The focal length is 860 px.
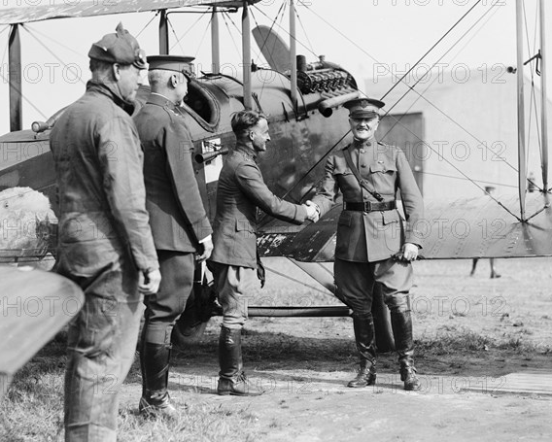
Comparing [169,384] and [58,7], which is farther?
[58,7]

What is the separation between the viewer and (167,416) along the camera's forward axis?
5.05 m

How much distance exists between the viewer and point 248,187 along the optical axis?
614cm

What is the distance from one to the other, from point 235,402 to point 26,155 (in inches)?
105

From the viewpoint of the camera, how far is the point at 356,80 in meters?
9.99

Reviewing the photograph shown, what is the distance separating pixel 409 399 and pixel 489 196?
3.12 metres

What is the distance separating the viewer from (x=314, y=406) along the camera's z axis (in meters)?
5.59

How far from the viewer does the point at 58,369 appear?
696 centimetres

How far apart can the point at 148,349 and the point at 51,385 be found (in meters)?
1.18

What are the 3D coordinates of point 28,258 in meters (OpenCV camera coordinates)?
(-1.85, 0.28, 6.44)

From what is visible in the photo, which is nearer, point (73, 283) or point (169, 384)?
point (73, 283)

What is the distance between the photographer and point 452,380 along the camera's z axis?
659cm

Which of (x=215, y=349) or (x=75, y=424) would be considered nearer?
(x=75, y=424)

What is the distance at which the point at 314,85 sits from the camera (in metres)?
9.10

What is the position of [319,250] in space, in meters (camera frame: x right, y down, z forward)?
(0.37, 0.25, 7.49)

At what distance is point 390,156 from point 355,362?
80.2 inches

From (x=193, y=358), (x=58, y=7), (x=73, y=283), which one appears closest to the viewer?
(x=73, y=283)

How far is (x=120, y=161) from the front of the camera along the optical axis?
3948 millimetres

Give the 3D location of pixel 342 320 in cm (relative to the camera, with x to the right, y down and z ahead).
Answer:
(84, 126, 1095)

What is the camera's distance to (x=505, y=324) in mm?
10207

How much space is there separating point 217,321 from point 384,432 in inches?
251

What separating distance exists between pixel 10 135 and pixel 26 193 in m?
1.28

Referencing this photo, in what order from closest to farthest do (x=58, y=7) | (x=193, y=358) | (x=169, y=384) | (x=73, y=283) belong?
1. (x=73, y=283)
2. (x=169, y=384)
3. (x=193, y=358)
4. (x=58, y=7)
